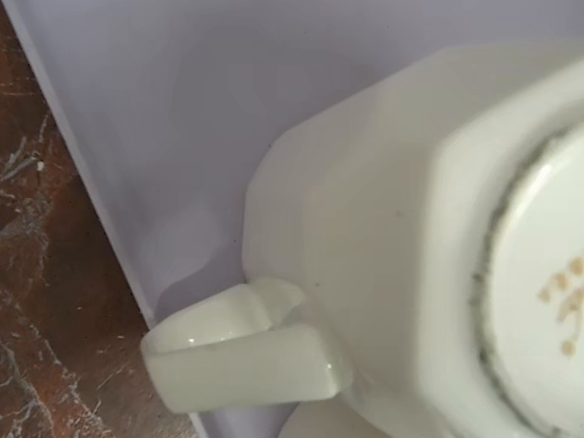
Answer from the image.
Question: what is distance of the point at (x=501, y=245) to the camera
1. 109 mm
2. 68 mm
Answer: 2

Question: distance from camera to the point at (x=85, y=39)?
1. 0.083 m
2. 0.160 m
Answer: 2

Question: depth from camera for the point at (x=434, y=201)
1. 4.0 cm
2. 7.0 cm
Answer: 2

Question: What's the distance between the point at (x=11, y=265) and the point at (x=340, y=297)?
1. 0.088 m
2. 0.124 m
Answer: 2

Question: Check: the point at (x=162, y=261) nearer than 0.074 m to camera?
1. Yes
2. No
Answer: 2

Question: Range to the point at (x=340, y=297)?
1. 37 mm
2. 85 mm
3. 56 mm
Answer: 2

